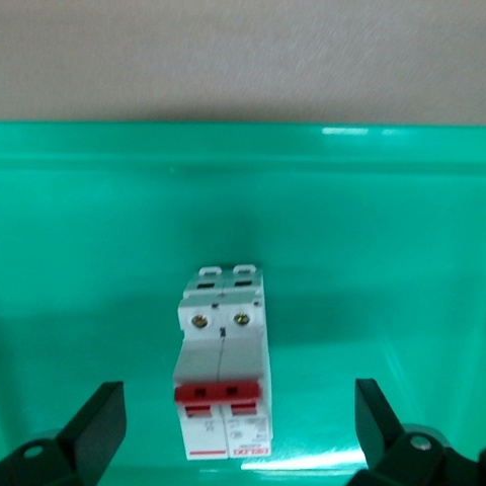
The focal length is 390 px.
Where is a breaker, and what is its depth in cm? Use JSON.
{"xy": [221, 375], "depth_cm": 15.1}
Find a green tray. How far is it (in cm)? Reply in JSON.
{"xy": [419, 250], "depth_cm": 20.1}
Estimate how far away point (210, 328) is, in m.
0.168
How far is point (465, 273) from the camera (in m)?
0.205
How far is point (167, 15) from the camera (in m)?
0.164
